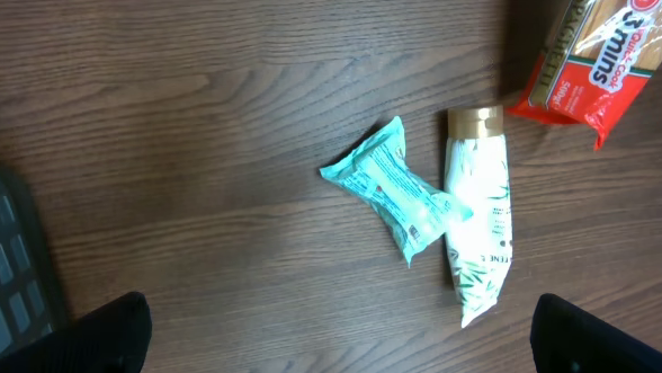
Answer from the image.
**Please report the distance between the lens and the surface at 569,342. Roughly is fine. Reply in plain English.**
The camera is separated from the surface at 569,342 by 7 centimeters.

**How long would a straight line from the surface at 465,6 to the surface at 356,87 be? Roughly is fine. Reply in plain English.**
From the surface at 465,6 to the surface at 356,87 it is 13 centimeters.

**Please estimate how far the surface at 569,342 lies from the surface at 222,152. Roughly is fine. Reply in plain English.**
In the real scene, the surface at 569,342 and the surface at 222,152 are separated by 30 centimeters, point to point.

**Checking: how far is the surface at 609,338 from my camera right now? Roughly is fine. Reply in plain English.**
The distance from the camera to the surface at 609,338 is 7 centimeters.

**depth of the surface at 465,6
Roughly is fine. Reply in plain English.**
The surface at 465,6 has a depth from the camera of 34 centimeters.

